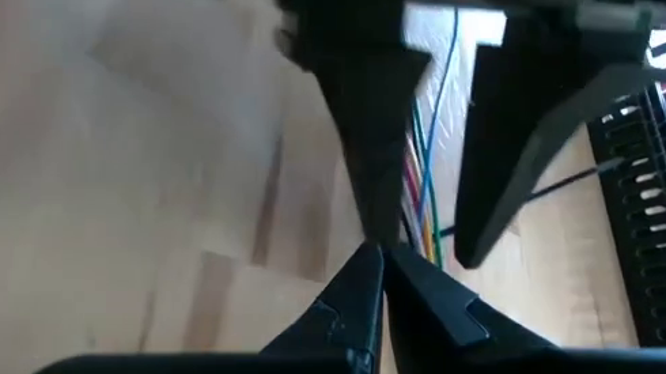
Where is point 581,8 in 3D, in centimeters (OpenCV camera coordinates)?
(6.2, -4.4, 10.7)

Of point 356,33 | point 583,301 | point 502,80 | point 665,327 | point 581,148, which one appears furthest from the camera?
point 581,148

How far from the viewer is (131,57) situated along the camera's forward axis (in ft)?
0.423

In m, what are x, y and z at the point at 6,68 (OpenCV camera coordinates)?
(-0.079, -0.029, 0.108)

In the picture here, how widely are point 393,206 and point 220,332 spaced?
6.0 centimetres

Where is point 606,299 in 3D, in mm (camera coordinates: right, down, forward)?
(189, 78, 295)

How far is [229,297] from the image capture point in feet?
0.413

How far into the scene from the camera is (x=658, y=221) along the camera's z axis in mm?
321

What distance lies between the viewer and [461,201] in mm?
150

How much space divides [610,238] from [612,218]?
0.018 m

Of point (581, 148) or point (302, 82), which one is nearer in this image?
point (302, 82)

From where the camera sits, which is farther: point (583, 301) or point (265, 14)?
point (583, 301)

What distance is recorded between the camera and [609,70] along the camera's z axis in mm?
104

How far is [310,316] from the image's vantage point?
0.220 ft

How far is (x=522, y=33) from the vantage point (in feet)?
0.418

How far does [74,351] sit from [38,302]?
0.013m

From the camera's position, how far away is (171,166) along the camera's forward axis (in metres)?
0.127

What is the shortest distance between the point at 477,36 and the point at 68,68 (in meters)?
0.242

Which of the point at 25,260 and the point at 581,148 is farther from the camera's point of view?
the point at 581,148

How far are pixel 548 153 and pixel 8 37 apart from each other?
0.478ft

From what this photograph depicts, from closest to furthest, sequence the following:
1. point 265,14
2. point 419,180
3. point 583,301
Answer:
point 265,14 → point 419,180 → point 583,301

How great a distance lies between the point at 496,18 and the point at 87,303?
1.013ft

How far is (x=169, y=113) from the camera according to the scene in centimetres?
13.1
